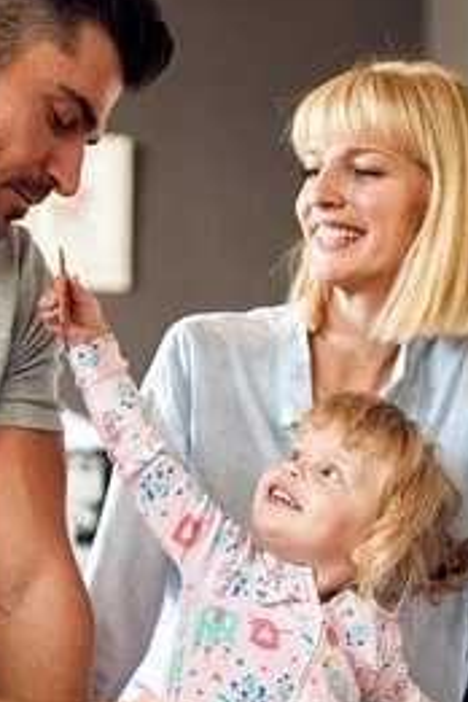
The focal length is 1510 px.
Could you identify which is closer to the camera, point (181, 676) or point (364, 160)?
point (181, 676)

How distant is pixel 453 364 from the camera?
5.52 ft

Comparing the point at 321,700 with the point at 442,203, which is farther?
the point at 442,203

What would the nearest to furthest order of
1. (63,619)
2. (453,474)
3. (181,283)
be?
(63,619), (453,474), (181,283)

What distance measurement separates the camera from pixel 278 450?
1.66 m

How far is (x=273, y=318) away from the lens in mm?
1781

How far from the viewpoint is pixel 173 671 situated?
4.80 ft

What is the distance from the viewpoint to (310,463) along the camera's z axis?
1508 mm

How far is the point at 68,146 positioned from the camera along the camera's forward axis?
1.39 metres

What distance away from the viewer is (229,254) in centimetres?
427

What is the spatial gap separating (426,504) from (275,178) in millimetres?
2922

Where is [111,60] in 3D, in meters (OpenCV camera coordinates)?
(-0.11, -0.26, 1.40)

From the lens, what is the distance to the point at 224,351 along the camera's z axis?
1690 millimetres

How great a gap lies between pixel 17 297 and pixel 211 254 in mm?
2856

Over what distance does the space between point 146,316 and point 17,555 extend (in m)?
2.85

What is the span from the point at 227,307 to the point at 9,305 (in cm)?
283

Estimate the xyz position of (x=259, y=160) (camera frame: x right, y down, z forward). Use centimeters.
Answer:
(7, -53, 433)

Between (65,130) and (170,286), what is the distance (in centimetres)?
283

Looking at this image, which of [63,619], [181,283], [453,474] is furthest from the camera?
[181,283]

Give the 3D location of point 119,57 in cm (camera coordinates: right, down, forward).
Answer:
(-10, -26, 141)

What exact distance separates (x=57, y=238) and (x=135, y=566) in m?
2.62

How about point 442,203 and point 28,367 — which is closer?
point 28,367

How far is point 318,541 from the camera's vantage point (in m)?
1.47
